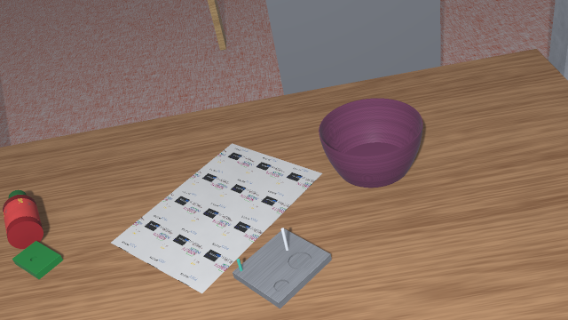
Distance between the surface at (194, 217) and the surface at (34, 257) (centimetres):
26
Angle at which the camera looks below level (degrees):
36
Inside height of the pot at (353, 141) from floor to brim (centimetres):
8
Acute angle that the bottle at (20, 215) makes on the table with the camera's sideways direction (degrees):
62
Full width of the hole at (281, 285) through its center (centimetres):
2
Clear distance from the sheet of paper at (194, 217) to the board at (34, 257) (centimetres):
8
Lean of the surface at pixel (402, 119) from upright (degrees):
13
